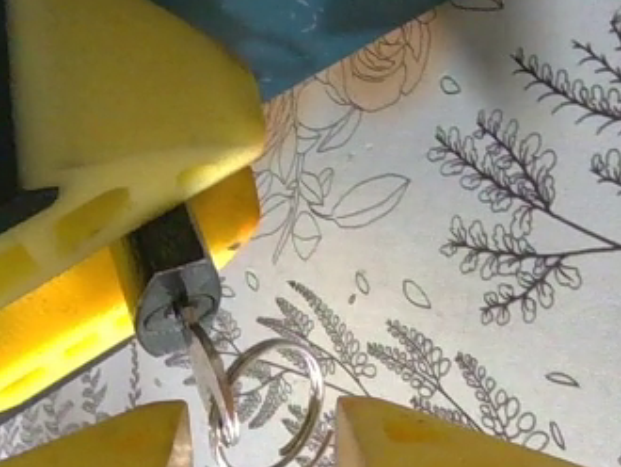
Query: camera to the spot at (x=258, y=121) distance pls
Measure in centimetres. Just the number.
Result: 10.1
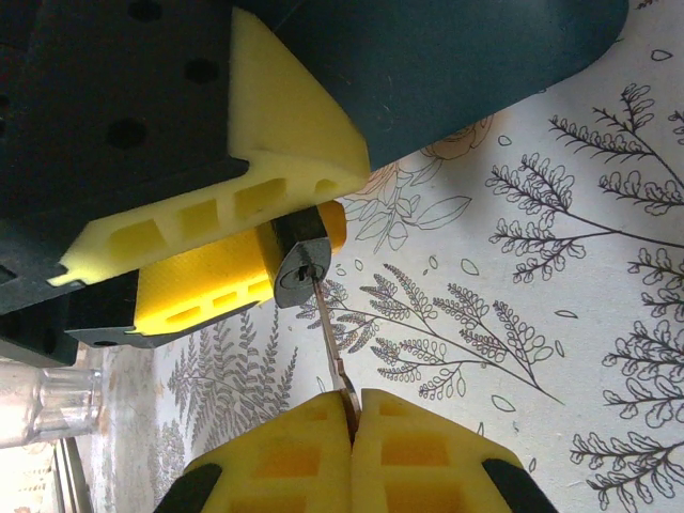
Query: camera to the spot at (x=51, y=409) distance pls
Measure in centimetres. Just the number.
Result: 41.0
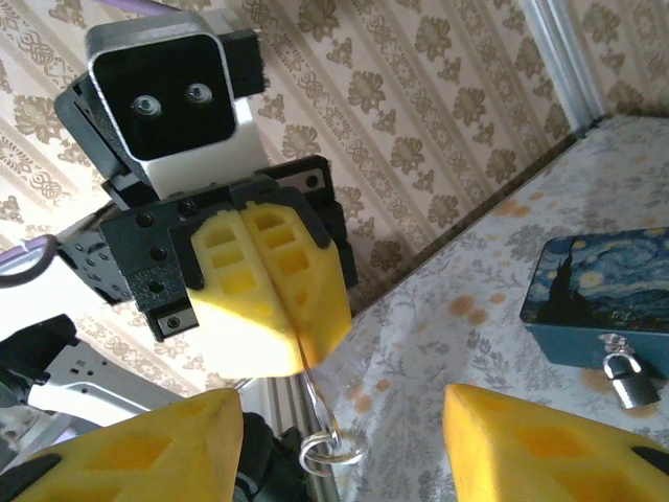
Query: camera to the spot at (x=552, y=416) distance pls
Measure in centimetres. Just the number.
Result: 7.3
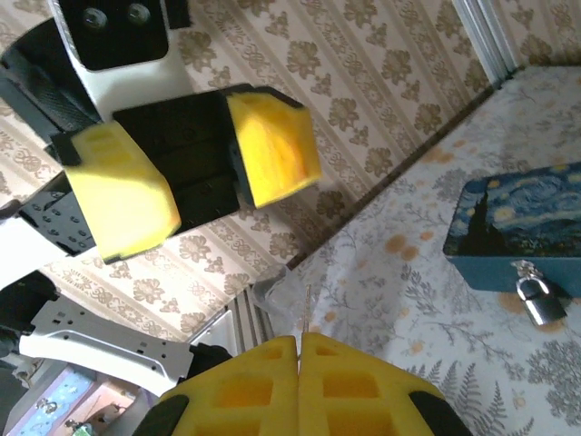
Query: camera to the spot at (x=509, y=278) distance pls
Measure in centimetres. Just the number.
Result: 38.9
